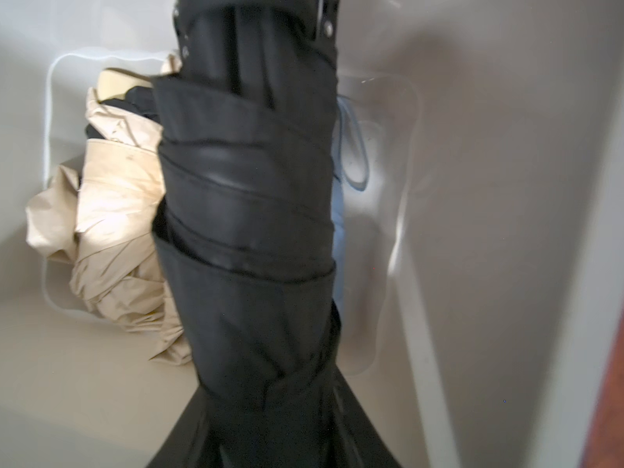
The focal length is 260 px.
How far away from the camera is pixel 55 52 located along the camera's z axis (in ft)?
0.50

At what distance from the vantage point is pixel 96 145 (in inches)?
6.27

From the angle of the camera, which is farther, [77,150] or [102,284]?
[77,150]

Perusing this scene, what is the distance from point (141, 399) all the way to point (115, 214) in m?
0.11

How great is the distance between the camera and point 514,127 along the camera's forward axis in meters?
0.10

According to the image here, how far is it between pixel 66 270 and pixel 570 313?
280 mm

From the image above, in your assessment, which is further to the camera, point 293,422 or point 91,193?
point 91,193

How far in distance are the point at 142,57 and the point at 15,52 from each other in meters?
0.08

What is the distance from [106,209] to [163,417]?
125mm

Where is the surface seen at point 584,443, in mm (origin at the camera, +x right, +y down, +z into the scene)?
(67, 49, 77)

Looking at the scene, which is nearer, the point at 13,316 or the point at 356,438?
the point at 356,438

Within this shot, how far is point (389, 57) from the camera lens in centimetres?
14.8

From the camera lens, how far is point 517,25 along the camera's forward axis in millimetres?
98

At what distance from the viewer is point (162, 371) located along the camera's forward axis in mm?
154

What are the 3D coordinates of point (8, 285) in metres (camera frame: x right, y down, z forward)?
(-0.210, 0.034, 0.154)

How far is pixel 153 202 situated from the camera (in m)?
0.17

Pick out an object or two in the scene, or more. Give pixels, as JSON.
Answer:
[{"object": "black umbrella", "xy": [249, 202]}]

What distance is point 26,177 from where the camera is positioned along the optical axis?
0.16 m
